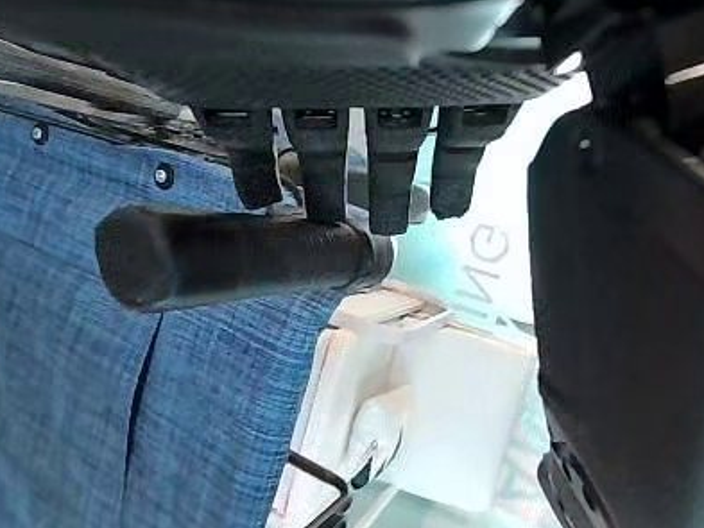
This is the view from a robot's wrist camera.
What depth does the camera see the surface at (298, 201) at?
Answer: 17.5 centimeters
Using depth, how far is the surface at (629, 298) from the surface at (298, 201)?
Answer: 12.6 centimeters
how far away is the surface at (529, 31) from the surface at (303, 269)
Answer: 9.6 centimeters
